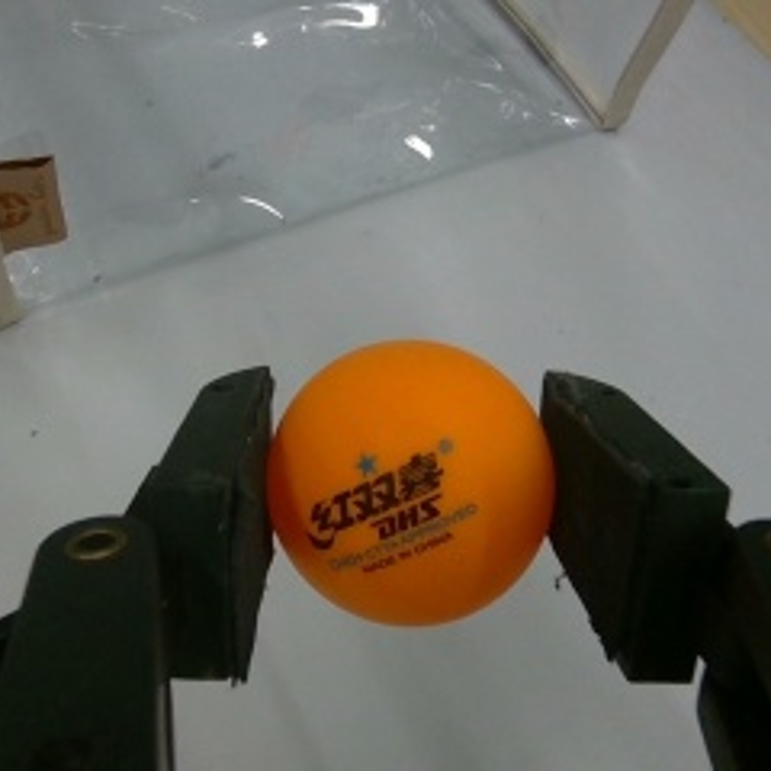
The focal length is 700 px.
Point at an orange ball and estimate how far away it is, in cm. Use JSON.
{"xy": [409, 473], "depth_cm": 7.0}
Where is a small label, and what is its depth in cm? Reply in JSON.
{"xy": [20, 181], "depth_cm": 16.9}
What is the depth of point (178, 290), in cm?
22.2
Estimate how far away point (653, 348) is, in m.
0.239
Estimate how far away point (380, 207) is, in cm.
25.0
